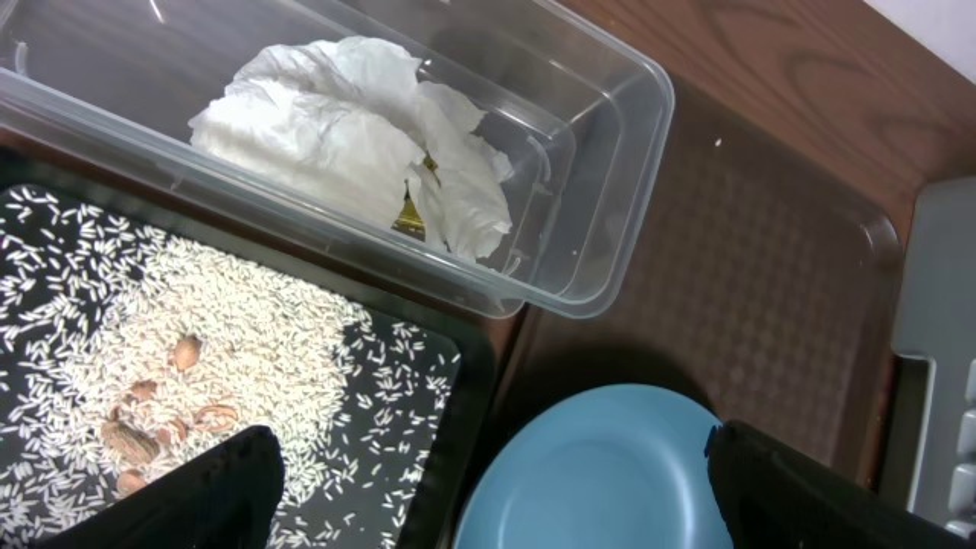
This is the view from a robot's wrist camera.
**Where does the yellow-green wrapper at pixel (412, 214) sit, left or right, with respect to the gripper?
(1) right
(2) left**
(2) left

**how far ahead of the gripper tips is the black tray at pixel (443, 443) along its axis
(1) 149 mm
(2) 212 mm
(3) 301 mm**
(1) 149 mm

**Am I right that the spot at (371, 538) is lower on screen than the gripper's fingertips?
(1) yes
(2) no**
(1) yes

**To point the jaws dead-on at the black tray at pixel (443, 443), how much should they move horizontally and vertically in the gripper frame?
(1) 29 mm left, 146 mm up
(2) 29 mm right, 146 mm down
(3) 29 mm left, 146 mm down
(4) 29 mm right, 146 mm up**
(3) 29 mm left, 146 mm down

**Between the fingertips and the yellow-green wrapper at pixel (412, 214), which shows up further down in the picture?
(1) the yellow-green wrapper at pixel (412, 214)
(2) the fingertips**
(2) the fingertips

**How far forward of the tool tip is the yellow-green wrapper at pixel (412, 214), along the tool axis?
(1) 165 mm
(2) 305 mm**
(1) 165 mm

